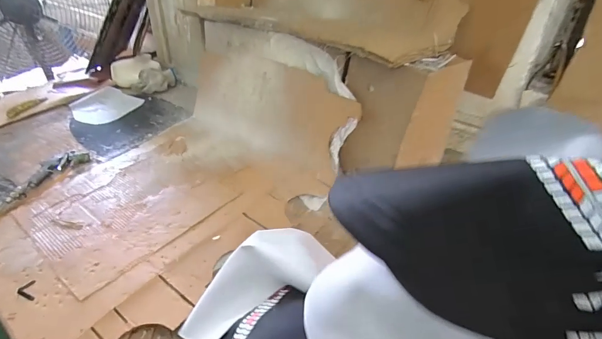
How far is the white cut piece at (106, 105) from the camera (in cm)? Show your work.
Opposite edges: (69, 106), (144, 99)
Actual size ≈ 28.4 cm
Apparent size = √((144 - 69)² + (106 - 99)²) = 75 px
Focal length ≈ 350 px
Depth = focal length · actual size / apparent size = 350 · 28.4 / 75 = 132.5 cm
